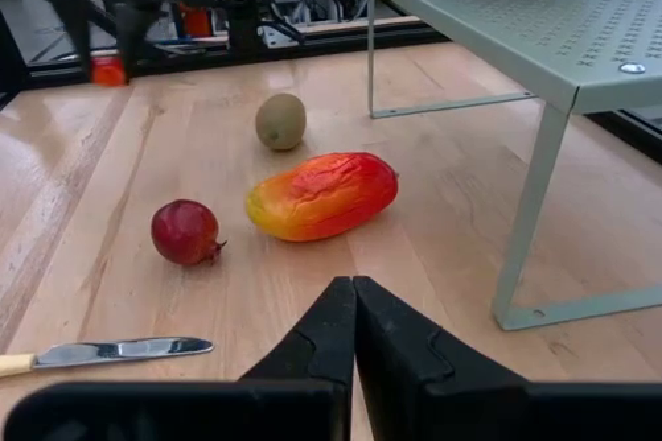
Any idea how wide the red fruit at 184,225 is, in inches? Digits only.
1.8

